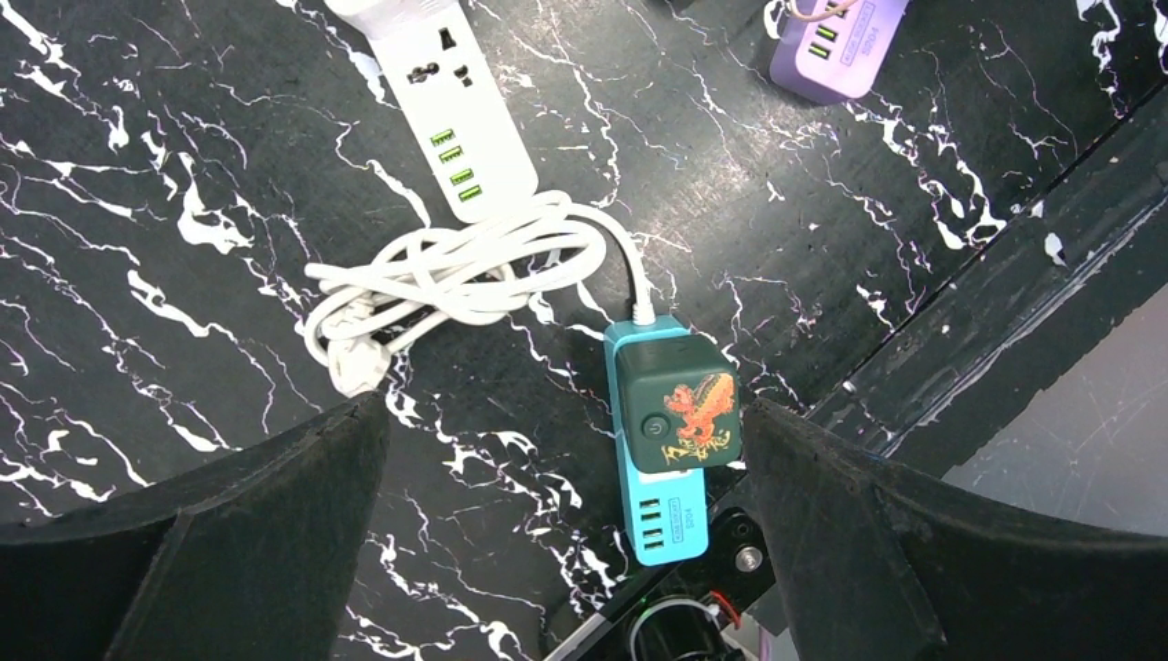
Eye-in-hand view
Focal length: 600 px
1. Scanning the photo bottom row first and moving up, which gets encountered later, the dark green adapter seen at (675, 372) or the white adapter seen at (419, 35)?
The white adapter.
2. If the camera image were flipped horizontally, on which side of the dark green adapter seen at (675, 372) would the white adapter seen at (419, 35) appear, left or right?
Right.
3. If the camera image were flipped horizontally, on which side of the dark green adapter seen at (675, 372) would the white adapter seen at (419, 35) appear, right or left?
Right.
